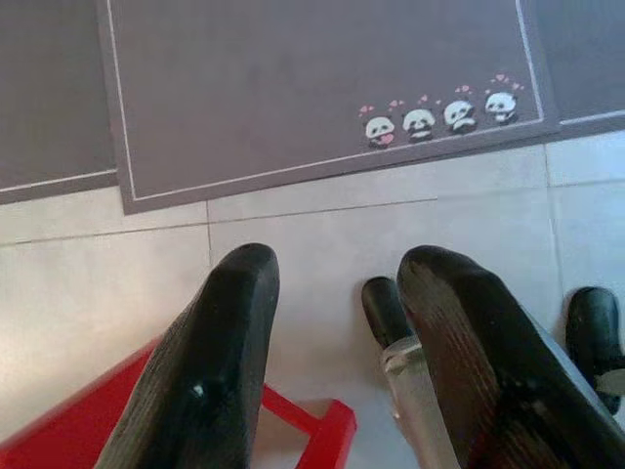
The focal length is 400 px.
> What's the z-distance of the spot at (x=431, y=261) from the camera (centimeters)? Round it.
The depth is 9 cm.
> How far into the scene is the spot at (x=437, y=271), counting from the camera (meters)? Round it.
0.08 m or so.
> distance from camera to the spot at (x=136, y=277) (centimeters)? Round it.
72 cm.
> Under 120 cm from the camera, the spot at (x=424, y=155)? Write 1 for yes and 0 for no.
1
